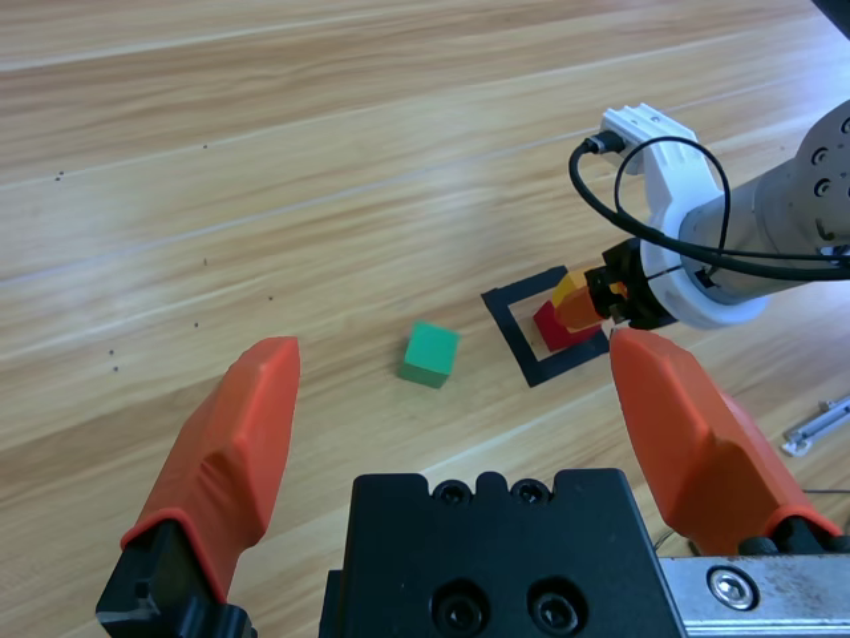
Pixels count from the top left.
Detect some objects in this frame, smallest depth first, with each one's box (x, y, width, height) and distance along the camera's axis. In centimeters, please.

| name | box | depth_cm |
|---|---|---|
| green cube | [398, 322, 62, 66] | 43.8 |
| yellow block | [552, 274, 28, 33] | 44.4 |
| red cube | [534, 300, 68, 52] | 49.9 |
| black square frame | [482, 266, 128, 121] | 51.7 |
| silver metal tool | [781, 396, 69, 61] | 52.1 |

